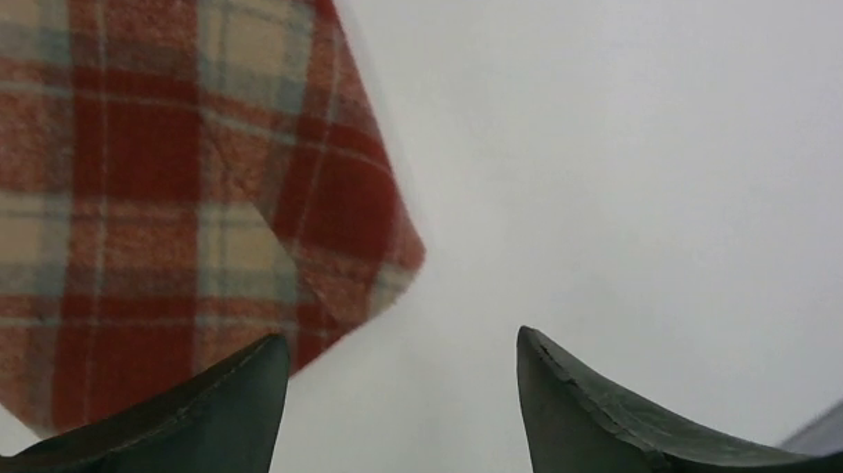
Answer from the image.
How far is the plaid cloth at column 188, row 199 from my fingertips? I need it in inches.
5.7
